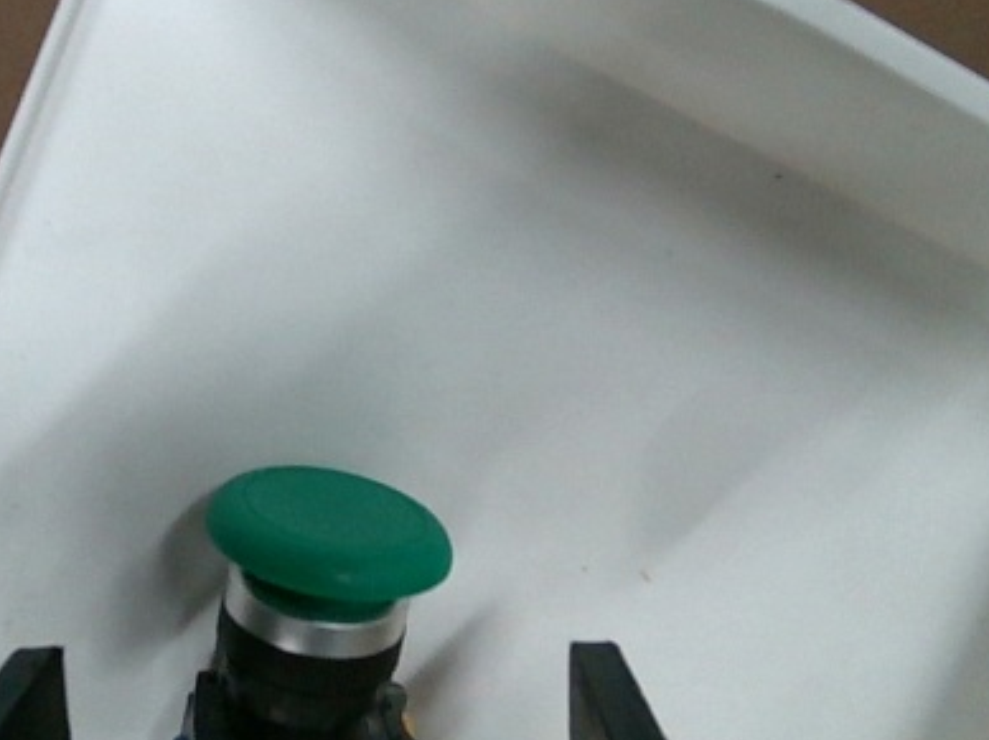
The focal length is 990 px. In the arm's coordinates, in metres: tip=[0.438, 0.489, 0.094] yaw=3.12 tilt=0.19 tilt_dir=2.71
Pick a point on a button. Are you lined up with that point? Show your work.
Button: at (326, 553)
Going straight down, the gripper lands at: (317, 672)
Offset right in the picture ≈ 0.000 m
Offset up in the picture ≈ 0.028 m
Picture right, in the arm's axes = (cos(yaw), sin(yaw)) = (cos(3.12), sin(3.12)) = (-1.000, 0.022)
Picture up, in the arm's axes = (-sin(yaw), cos(yaw)) = (-0.022, -1.000)
Move = offset right × picture right + offset up × picture up = 0.000 × (-1.000, 0.022) + 0.028 × (-0.022, -1.000) = (-0.001, -0.028) m
Goal = tip + move = (0.438, 0.489) + (-0.001, -0.028) = (0.437, 0.461) m
Distance to move = √((-0.001)² + (-0.028)²) = 0.028 m
Lined up (within 0.02 m)? 0.028 ≥ 0.02, so no
